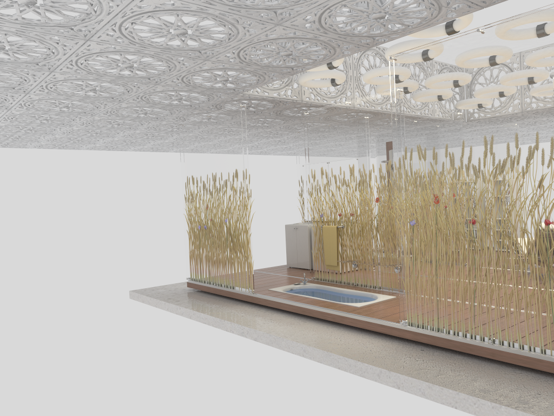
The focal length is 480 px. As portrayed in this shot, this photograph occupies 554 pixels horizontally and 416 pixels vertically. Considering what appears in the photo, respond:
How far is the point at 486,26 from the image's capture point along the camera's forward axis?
3.86 meters

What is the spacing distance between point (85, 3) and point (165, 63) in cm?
163

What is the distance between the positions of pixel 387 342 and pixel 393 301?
3.53 feet

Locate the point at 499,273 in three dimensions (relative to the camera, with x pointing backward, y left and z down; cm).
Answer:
(-388, -180, 53)

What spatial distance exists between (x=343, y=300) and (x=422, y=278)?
1823mm

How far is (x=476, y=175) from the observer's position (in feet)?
13.1

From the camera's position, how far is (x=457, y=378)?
3720 millimetres

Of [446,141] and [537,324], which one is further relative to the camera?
[446,141]

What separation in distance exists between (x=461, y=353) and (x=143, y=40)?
4.04 m

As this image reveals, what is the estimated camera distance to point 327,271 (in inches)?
283

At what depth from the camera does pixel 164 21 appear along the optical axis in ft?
13.1

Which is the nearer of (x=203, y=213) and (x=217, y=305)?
(x=217, y=305)

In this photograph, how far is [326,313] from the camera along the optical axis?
547cm

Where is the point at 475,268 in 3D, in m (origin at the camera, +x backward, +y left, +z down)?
(-4.03, -1.67, 0.51)

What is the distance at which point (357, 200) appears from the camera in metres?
6.66

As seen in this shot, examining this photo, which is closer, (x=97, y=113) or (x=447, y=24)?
(x=447, y=24)

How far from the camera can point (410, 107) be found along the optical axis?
4457mm

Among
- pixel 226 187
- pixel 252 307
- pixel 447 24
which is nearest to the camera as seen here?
pixel 447 24

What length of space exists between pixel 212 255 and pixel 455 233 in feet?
13.4

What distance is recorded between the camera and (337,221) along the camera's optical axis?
6.96 m

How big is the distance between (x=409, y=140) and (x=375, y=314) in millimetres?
1902

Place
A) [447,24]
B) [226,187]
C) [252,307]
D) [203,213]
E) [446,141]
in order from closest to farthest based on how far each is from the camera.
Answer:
[446,141] < [447,24] < [252,307] < [226,187] < [203,213]

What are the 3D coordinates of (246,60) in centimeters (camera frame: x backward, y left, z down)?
(-520, 33, -159)
